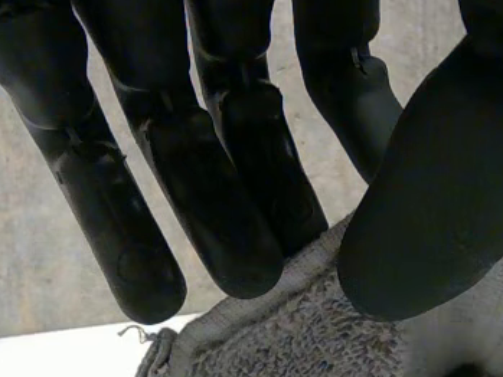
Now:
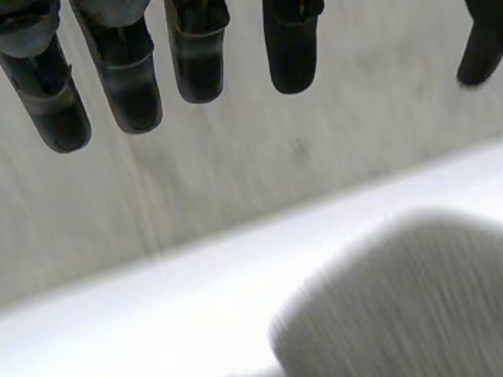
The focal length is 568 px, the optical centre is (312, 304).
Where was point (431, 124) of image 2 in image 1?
out of view
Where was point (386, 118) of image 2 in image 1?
out of view
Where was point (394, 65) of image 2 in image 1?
out of view
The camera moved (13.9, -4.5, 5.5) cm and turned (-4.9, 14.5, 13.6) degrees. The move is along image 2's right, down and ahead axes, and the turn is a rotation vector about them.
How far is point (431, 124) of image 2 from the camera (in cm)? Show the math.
Match in image 1: out of view, so can't triangulate
Estimated depth ≈ 79.9 cm
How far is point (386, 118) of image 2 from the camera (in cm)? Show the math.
Match in image 1: out of view, so can't triangulate
Estimated depth ≈ 76.2 cm
